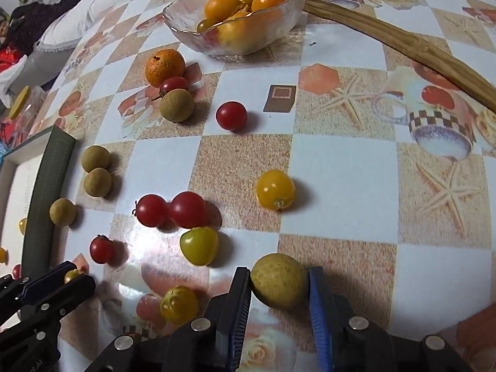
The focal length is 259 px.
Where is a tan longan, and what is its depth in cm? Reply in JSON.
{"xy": [279, 286], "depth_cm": 10.6}
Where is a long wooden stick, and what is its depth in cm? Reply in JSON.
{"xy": [452, 66], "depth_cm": 14.1}
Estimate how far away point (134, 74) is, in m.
0.219
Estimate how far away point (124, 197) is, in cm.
17.4
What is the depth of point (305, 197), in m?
0.146
